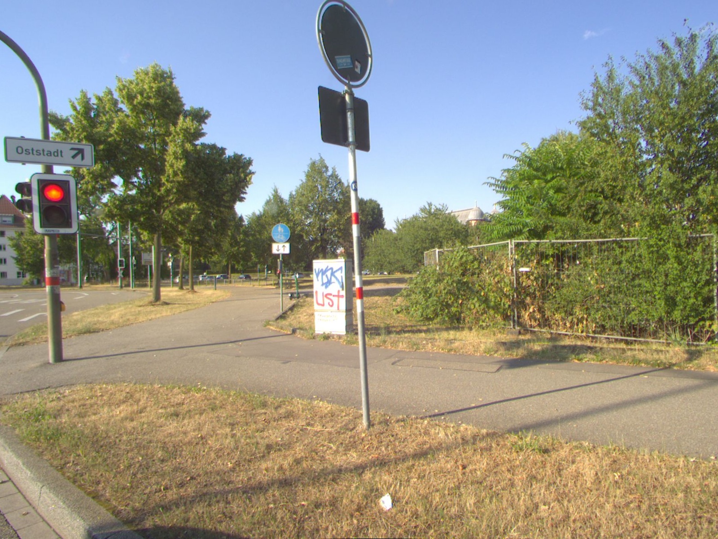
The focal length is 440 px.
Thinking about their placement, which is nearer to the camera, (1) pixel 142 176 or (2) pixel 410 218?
(1) pixel 142 176

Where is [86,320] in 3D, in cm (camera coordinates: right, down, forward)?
(-837, 152, 1374)

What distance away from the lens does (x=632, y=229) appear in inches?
317

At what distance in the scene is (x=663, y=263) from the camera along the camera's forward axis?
755 cm

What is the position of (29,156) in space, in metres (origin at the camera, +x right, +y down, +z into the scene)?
(-5.57, -1.84, 7.65)

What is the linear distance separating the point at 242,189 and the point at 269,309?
18.9 feet

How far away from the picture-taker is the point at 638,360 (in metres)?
6.03

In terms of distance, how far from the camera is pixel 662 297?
724 centimetres

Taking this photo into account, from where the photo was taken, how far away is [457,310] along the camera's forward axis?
35.4ft

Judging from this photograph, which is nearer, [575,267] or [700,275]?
[700,275]

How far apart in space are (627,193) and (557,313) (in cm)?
277

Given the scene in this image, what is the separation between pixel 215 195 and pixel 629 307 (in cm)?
1532

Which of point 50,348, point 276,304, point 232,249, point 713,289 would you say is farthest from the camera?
point 232,249

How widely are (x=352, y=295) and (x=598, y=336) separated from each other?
5272mm

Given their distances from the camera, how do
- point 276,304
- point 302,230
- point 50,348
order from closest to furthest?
point 50,348
point 276,304
point 302,230

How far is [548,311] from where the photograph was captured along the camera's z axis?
916 centimetres

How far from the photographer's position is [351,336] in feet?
27.8

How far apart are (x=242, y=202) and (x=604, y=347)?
15458mm

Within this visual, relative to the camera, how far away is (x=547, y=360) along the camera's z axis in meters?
6.38

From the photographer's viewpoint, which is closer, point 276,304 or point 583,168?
point 583,168

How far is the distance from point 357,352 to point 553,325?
4195 millimetres

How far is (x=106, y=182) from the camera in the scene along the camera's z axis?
1635 cm

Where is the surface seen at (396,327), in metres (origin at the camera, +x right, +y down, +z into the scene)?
(0.91, 1.38, 10.76)
